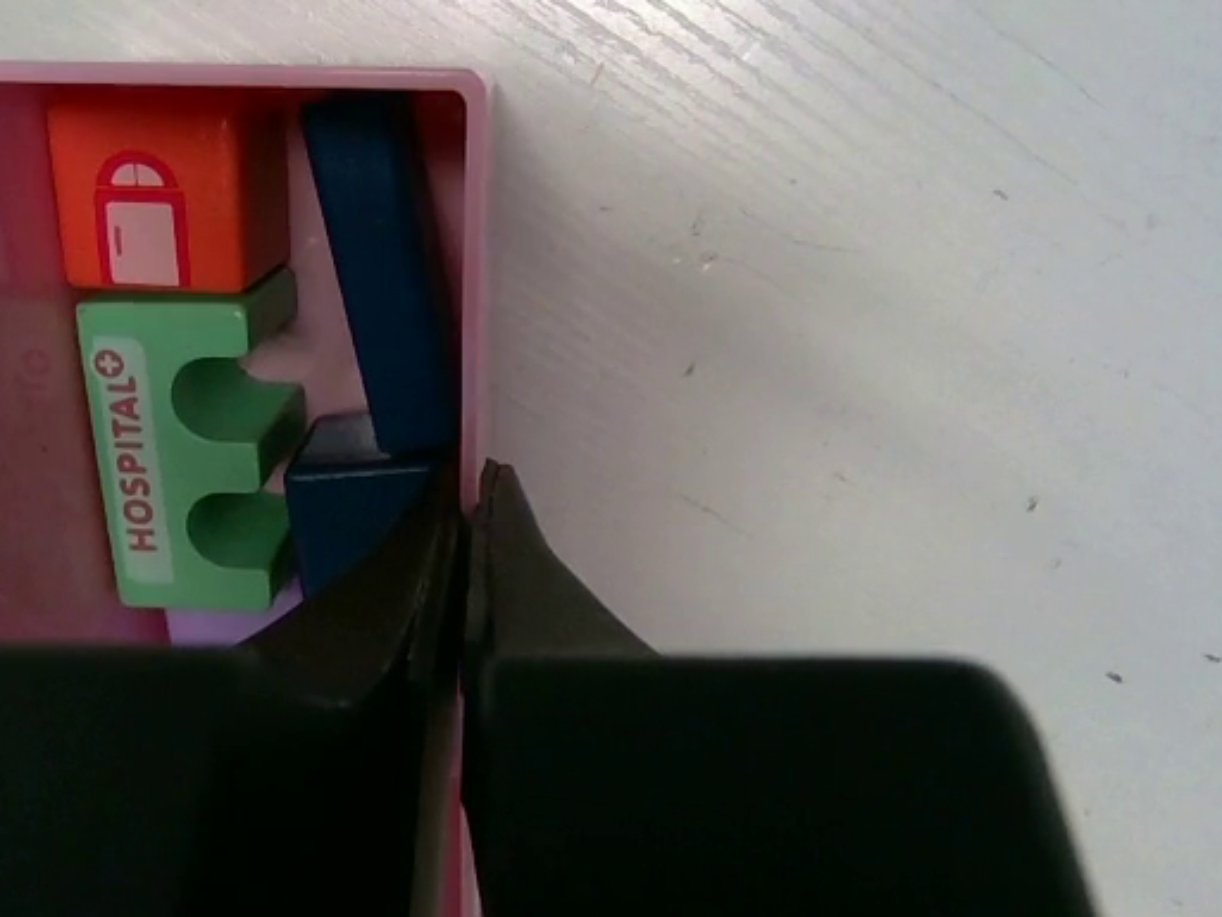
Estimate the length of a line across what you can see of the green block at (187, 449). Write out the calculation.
Physical span ≈ 3.5 cm
Opposite edges: (97, 461), (298, 436)
Span in pixels = √((298 − 97)² + (461 − 436)²) = 203 px
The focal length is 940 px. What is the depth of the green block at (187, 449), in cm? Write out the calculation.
Depth = focal length × physical span / span in pixels = 940 × 3.5 / 203 = 16.2 cm
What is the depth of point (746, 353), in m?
0.189
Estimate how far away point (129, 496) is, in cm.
16.2
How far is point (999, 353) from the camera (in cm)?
18.9
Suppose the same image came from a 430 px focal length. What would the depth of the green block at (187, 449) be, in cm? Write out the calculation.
Depth = focal length × physical span / span in pixels = 430 × 3.5 / 203 = 7.4 cm
